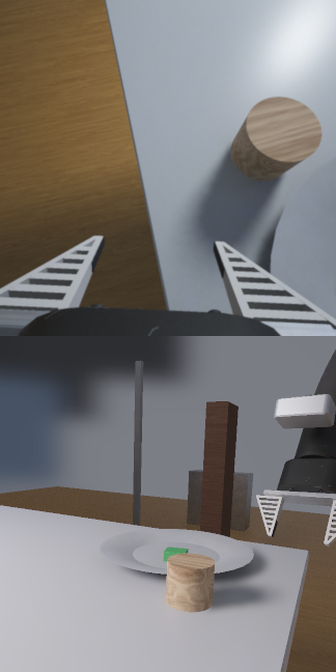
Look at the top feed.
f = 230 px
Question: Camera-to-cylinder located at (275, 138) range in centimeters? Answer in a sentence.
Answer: The camera is separated from the cylinder located at (275, 138) by 17.9 cm.

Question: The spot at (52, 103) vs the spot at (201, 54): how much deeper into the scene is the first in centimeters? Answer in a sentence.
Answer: The distance from the camera to the spot at (52, 103) minus the distance to the spot at (201, 54) comes out to 74.0 cm.

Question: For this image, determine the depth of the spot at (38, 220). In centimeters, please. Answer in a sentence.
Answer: The depth of the spot at (38, 220) is 84.9 cm.

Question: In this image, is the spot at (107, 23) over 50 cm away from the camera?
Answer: Yes.

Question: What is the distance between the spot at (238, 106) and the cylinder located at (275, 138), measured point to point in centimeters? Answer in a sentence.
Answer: The distance from the spot at (238, 106) to the cylinder located at (275, 138) is 8.2 cm.

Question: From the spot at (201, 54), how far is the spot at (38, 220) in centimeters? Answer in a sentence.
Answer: Taking depth into account, the spot at (201, 54) and the spot at (38, 220) are 84.1 cm apart.

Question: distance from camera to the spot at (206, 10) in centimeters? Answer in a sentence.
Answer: From the look of it, the spot at (206, 10) is 29.4 cm from the camera.

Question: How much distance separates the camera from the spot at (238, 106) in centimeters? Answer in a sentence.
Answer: The camera's distance to the spot at (238, 106) comes out to 24.8 cm.

